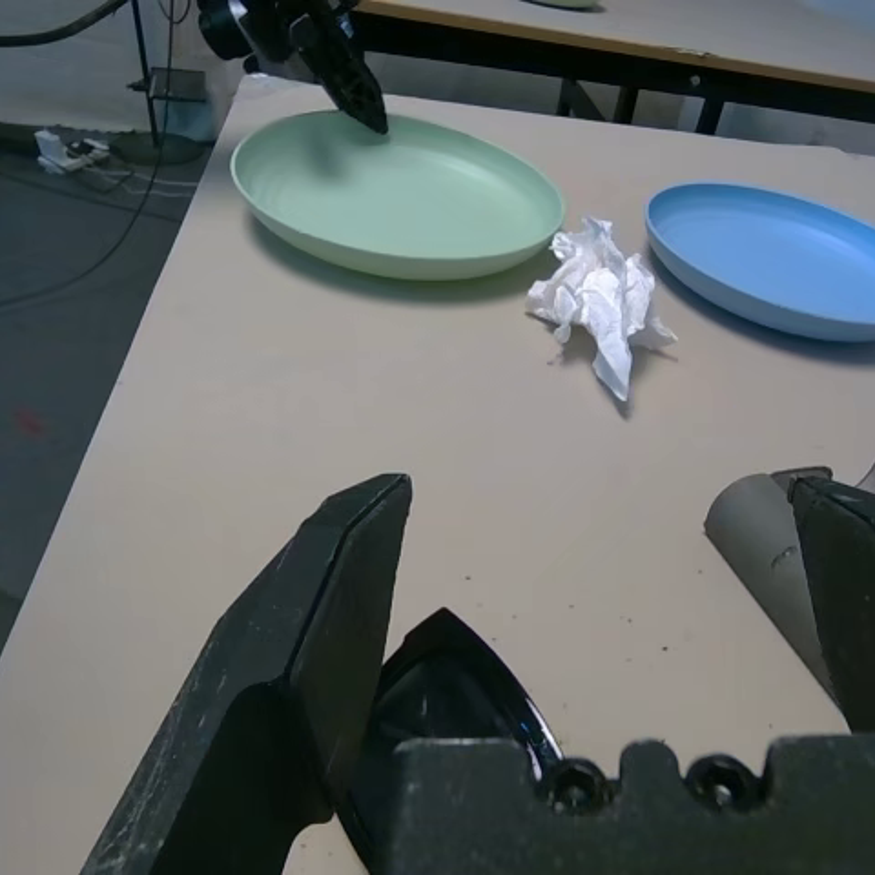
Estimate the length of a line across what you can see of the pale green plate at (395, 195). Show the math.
Real size ≈ 18.3 cm
Edges: (233, 163), (556, 228)
Size in pixels = sqrt((556 - 233)^2 + (228 - 163)^2) = 329 px
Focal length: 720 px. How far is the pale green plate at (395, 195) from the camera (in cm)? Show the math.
Distance = focal length * real size / size in pixels = 720 * 18.3 / 329 = 40.0 cm
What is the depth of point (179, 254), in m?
0.345
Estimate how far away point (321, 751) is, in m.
0.083
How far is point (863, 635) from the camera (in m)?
0.095
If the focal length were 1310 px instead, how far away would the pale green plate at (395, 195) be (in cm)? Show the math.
Distance = focal length * real size / size in pixels = 1310 * 18.3 / 329 = 72.9 cm
